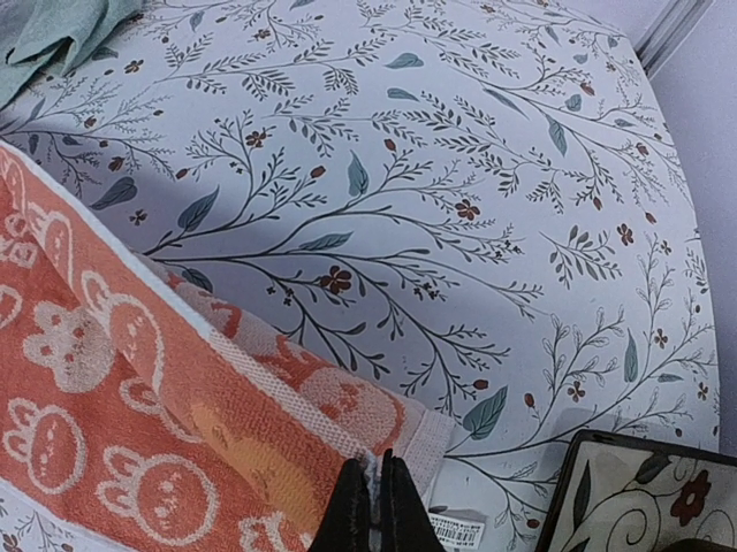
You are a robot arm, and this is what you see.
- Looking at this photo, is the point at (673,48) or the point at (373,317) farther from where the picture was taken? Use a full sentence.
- Measured from the camera, the farther of the point at (673,48) and the point at (373,317) is the point at (673,48).
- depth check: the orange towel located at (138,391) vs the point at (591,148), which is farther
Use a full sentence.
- Seen from the camera, of the orange towel located at (138,391) and the point at (591,148) the further one is the point at (591,148).
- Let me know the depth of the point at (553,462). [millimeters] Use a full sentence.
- The distance between the lens and the point at (553,462) is 184 mm.
